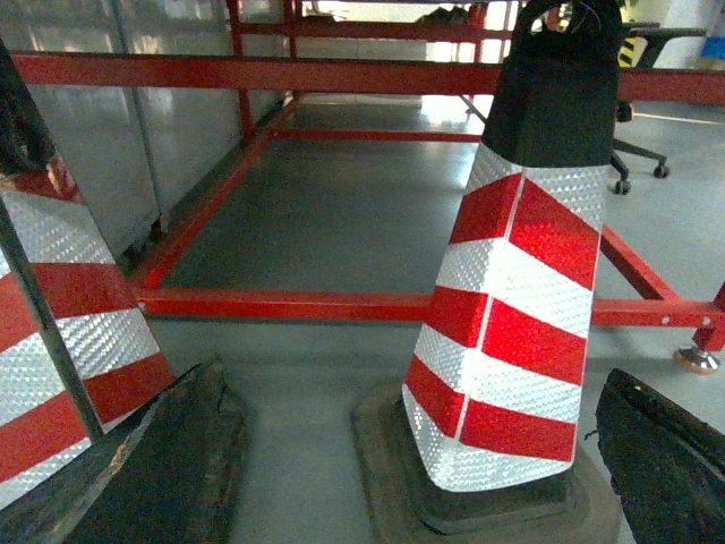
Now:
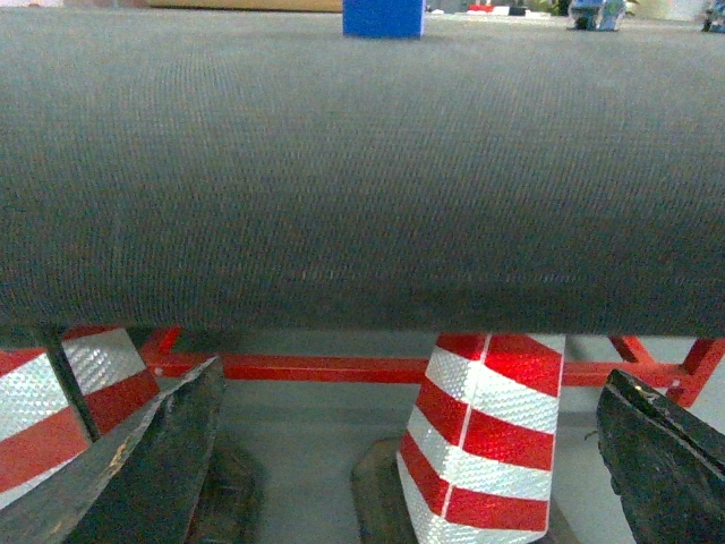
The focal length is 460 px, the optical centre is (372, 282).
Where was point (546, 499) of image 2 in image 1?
[574, 421]
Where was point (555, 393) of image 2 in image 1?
[590, 287]
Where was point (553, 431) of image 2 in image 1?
[585, 334]
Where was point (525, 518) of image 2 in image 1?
[550, 443]
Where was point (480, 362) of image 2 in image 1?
[504, 238]
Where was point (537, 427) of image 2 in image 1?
[568, 327]
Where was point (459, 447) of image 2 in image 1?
[477, 348]
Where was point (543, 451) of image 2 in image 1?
[573, 360]
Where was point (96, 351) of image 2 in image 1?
[51, 218]
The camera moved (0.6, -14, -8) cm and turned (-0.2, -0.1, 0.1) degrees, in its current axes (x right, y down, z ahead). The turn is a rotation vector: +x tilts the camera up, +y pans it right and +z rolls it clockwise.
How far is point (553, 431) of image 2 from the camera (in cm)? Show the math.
Match in image 1: (585, 334)
Lens distortion: small
With the camera's turn undone = (585, 334) rotated by (0.2, 0.1, -0.1) degrees = (586, 332)
Parallax in y = 332 - 431 = -99 px
Pixels from centre = 332 - 282 = 50 px
Depth = (focal length · move down - pixels from centre · move ahead) / parallax = (460 · (-14) - 50 · (-8)) / (-99) = (-6440 - (-400)) / (-99) = -6040 / (-99) = 61.0 cm
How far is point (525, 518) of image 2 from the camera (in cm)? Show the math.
Match in image 1: (550, 443)
Lens distortion: small
With the camera's turn undone = (550, 443) rotated by (0.2, 0.1, -0.1) degrees = (551, 441)
Parallax in y = 441 - 518 = -77 px
Pixels from centre = 441 - 282 = 159 px
Depth = (focal length · move down - pixels from centre · move ahead) / parallax = (460 · (-14) - 159 · (-8)) / (-77) = (-6440 - (-1272)) / (-77) = -5168 / (-77) = 67.1 cm
